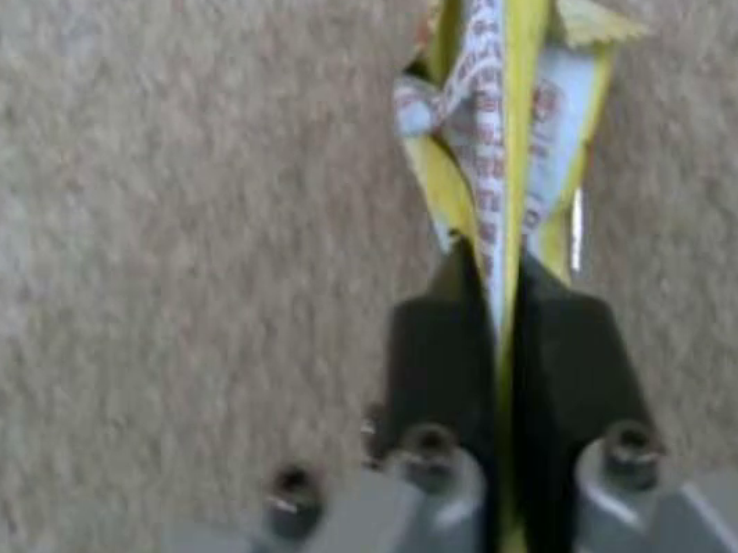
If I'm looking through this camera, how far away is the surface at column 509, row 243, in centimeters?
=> about 11.4 centimeters
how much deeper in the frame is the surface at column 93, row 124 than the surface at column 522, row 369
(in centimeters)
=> about 3.5 centimeters
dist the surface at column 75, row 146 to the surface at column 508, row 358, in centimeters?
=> about 9.3 centimeters
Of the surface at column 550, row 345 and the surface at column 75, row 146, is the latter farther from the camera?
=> yes
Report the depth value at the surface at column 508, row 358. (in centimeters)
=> about 11.2 centimeters
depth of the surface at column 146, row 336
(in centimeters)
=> about 13.1 centimeters
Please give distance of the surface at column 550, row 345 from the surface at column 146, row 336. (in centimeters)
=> about 7.6 centimeters
